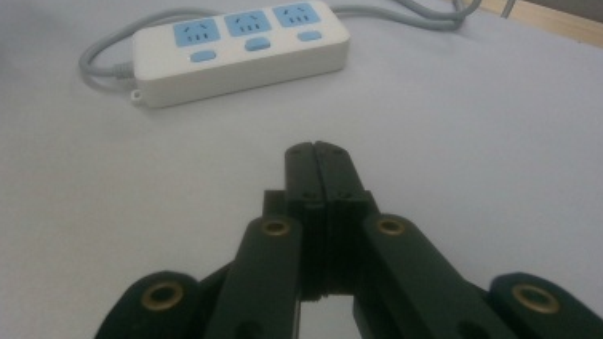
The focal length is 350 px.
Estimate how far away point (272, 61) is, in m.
0.26
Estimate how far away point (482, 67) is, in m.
0.29
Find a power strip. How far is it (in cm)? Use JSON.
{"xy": [223, 55], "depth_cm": 25.6}
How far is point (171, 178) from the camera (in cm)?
22.2
